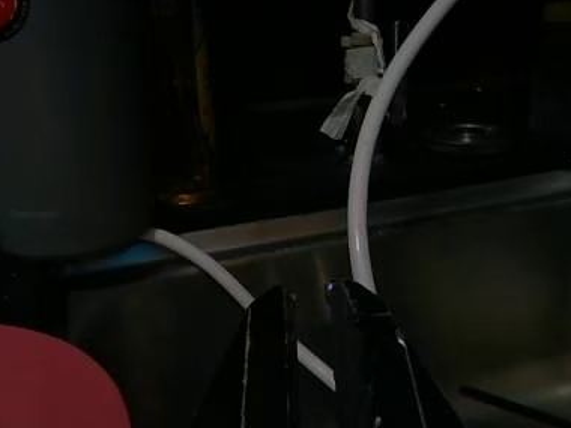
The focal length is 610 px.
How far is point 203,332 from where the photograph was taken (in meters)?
0.431

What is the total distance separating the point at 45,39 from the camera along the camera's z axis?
0.330 m

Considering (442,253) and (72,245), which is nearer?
(72,245)

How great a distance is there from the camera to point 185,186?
18.02 inches

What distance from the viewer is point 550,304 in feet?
1.687

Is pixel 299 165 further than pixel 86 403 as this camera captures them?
Yes

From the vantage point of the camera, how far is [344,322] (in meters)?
0.098

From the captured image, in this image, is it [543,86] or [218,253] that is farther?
[543,86]

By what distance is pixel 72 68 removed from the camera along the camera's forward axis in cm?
34.2

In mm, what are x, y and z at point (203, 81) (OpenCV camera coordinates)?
(-58, -94, 438)

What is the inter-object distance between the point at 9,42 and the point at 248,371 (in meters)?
0.304

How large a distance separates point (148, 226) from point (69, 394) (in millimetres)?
207

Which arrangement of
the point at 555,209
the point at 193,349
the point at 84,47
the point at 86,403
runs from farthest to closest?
the point at 555,209
the point at 193,349
the point at 84,47
the point at 86,403

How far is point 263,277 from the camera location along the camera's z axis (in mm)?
446

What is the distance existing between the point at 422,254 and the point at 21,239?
286mm

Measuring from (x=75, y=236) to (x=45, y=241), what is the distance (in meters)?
0.018

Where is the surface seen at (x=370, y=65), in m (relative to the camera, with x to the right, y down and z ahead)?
(0.066, -0.115, 0.481)

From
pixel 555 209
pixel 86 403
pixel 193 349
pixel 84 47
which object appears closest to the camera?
pixel 86 403

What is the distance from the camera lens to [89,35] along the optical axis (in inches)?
13.47

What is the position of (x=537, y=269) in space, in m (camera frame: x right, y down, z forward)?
(0.205, 0.046, 0.504)

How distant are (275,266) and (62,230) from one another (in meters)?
0.153

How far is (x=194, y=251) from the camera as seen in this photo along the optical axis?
1.393 ft
